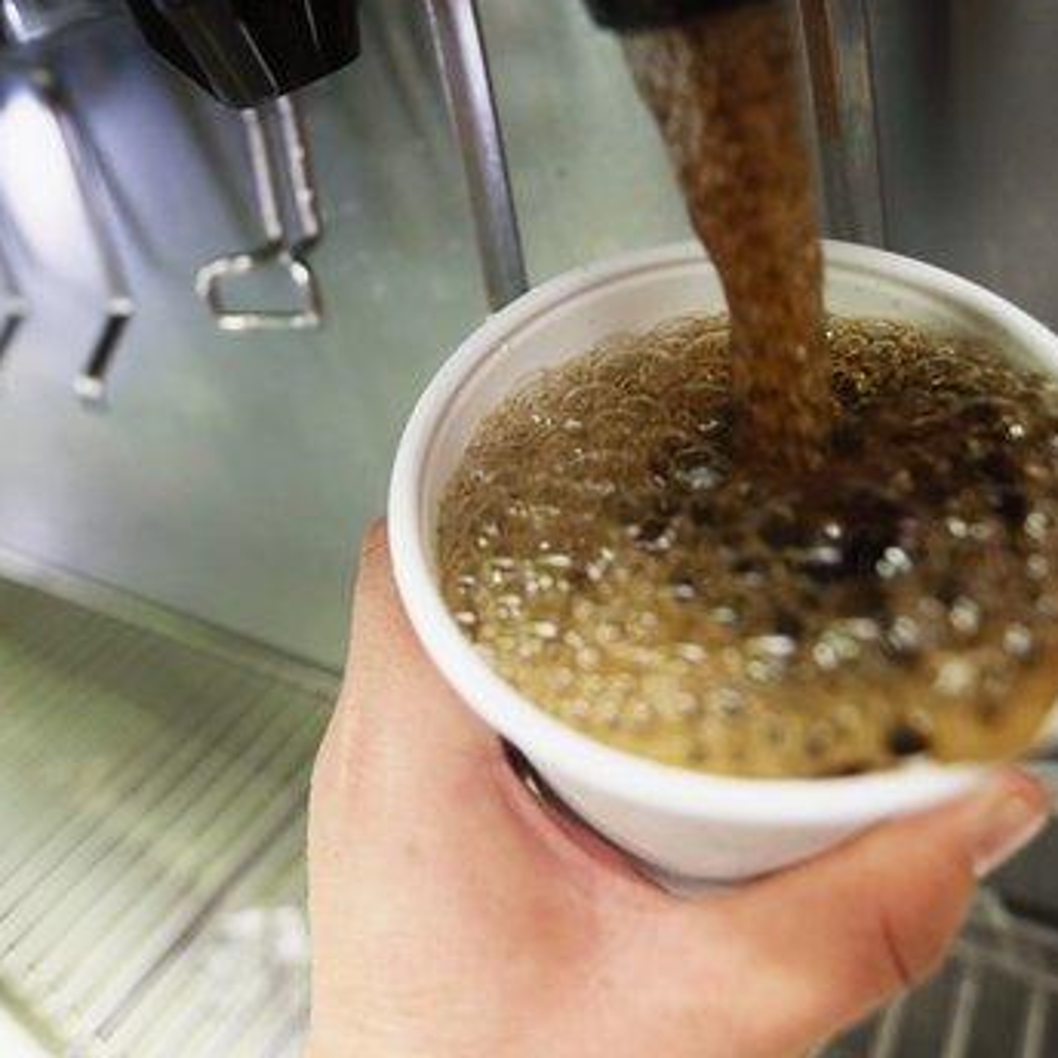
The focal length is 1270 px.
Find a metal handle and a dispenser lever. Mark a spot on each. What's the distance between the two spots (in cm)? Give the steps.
Metal handle: pixel (459, 87), depth ≈ 22.9 cm
Dispenser lever: pixel (96, 232), depth ≈ 34.0 cm
Difference in the image plane ≈ 9.8 cm
Depth difference = 34.0 − 22.9 = 11.1 cm
Distance = √(difference in the image plane² + depth difference²) = √(9.8² + 11.1²) = 14.8 cm
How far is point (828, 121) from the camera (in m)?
0.207
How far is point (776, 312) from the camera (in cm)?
15.3
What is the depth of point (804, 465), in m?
0.161
